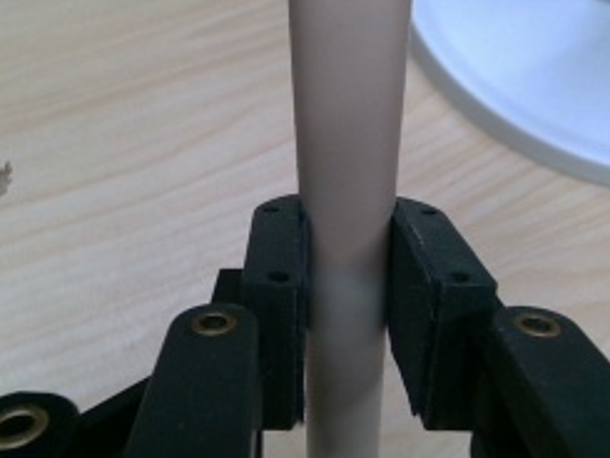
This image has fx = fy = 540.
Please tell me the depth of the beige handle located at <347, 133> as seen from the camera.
~0.086 m
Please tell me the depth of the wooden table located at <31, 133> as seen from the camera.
~0.217 m
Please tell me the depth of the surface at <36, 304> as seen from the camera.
~0.186 m
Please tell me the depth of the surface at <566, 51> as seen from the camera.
~0.242 m
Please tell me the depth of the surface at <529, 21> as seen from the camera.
~0.249 m
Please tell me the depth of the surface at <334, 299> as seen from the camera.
~0.101 m
